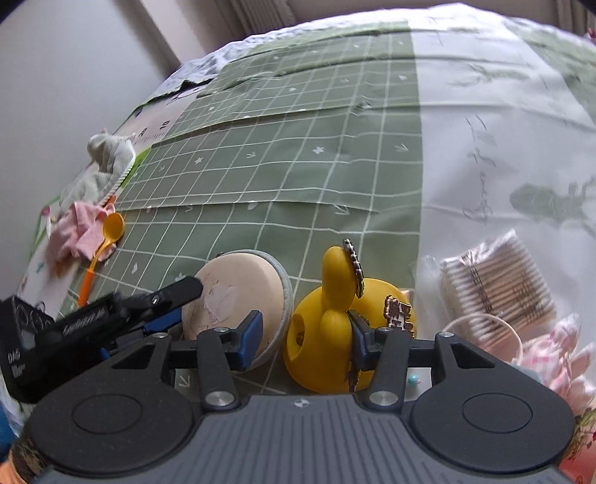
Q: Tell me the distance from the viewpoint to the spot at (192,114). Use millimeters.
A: 531 mm.
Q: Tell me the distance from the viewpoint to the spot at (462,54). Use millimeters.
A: 358 mm.
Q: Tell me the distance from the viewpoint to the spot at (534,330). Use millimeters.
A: 125 mm.
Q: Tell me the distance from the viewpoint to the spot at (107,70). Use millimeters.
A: 834 mm.
